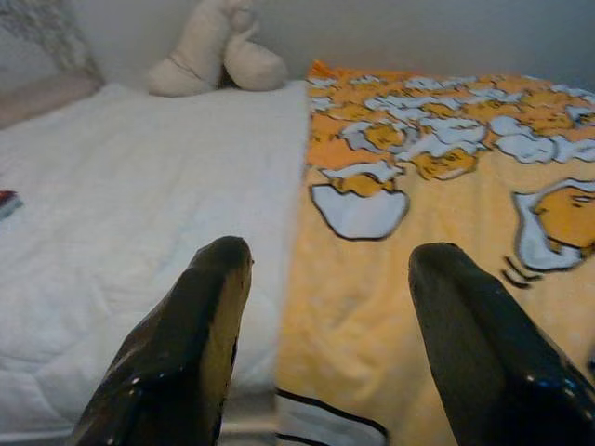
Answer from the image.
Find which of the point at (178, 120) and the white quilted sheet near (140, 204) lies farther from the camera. The point at (178, 120)
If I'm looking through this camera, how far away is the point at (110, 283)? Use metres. 0.42 metres
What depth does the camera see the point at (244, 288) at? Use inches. 4 inches
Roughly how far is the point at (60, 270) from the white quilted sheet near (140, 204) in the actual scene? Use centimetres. 16 centimetres
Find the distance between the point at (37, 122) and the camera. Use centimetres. 101 centimetres
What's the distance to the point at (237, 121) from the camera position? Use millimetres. 935 millimetres
